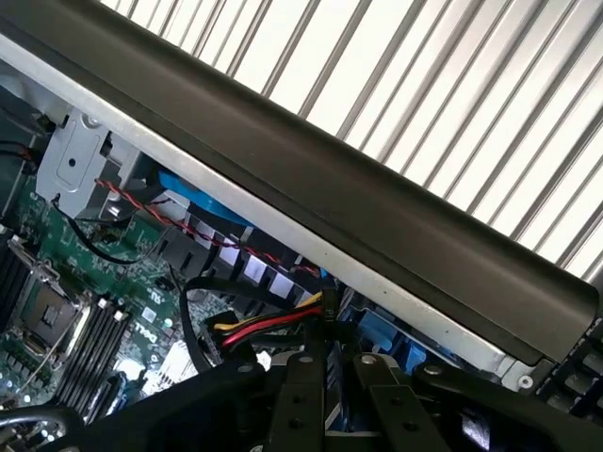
- How far does the dark case wall located at [330, 188] lie from the point of view of this shot (meters)? Answer in JSON.
- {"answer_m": 0.151}
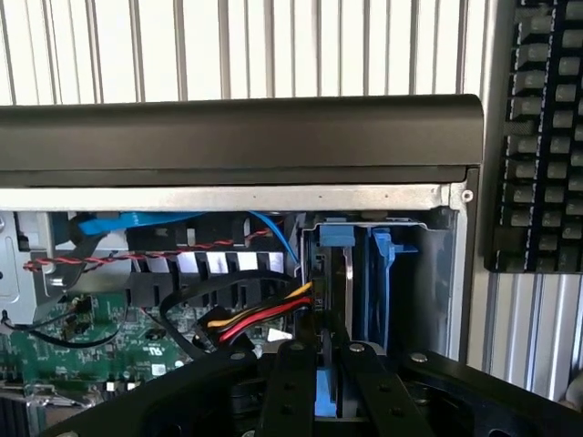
- How far does the disk located at [336, 237] lie from the point of view of this shot (meters)? Answer in JSON.
- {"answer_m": 0.166}
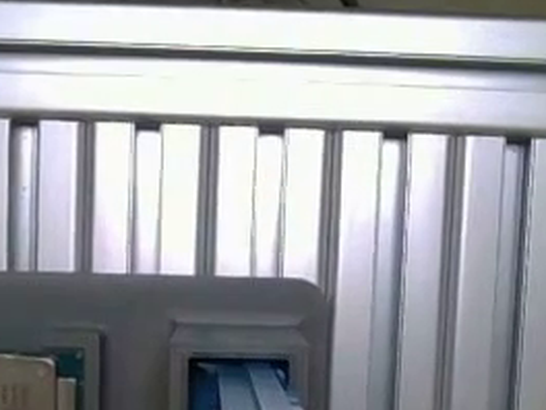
- How far does the point at [243, 222] lie from the point of view of this shot (meters)? Answer in JSON.
- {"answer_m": 0.266}
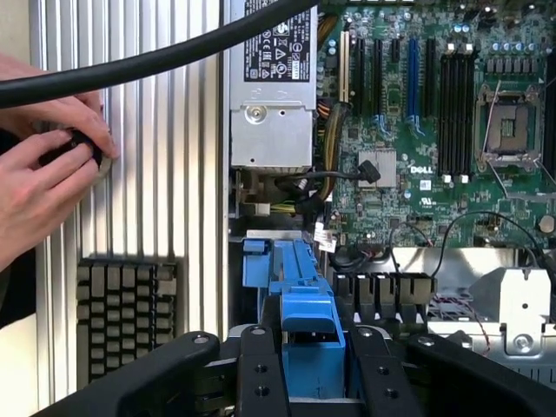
- How far does the point at [39, 373] lie from the point of view of this shot (meters)? Answer in JSON.
- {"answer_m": 0.453}
